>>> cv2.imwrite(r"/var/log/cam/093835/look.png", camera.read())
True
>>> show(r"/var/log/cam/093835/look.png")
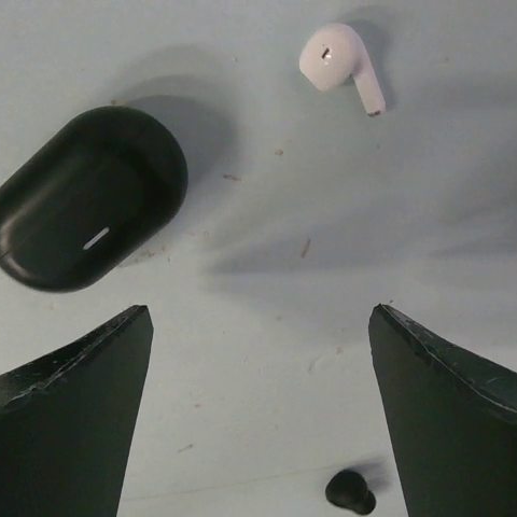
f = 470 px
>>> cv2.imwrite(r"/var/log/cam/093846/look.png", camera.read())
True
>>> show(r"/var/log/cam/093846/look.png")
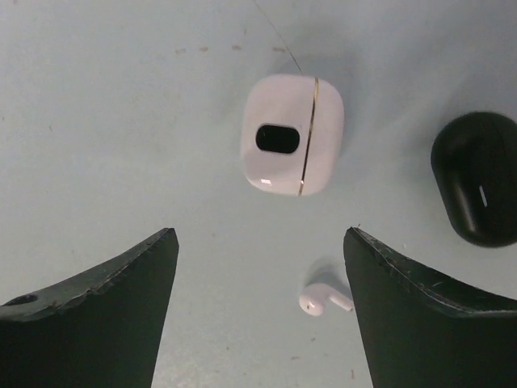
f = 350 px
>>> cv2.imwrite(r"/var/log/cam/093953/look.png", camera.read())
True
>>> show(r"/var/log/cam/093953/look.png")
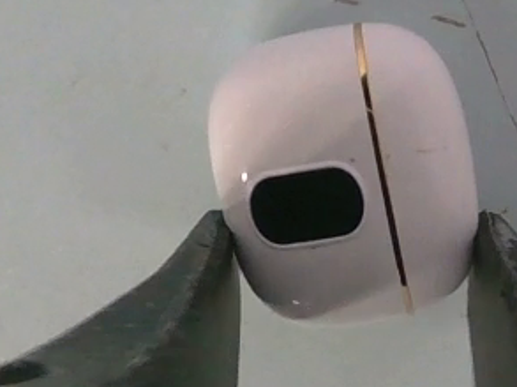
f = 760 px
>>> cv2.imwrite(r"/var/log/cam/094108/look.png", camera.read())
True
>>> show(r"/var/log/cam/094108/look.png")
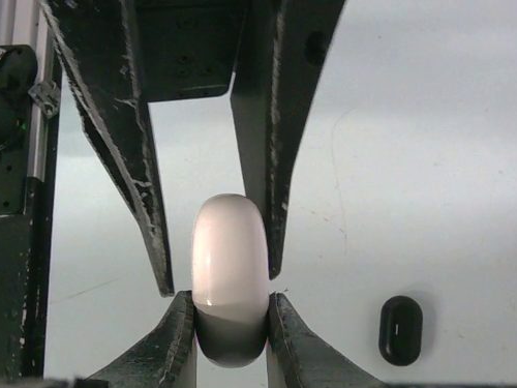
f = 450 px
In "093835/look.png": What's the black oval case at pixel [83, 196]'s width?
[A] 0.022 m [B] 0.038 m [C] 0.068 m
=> [B]
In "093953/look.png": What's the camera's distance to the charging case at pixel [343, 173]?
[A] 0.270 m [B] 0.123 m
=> [B]
